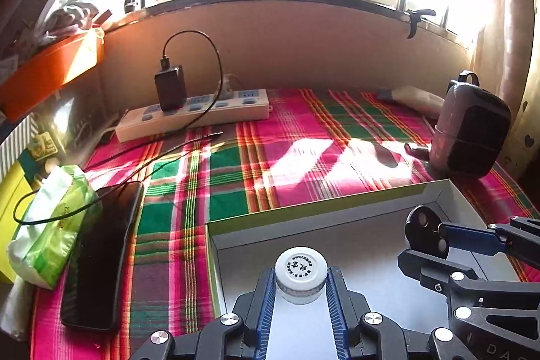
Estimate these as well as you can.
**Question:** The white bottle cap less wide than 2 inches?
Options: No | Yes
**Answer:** Yes

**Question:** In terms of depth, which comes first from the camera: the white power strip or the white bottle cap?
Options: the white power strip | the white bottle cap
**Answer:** the white bottle cap

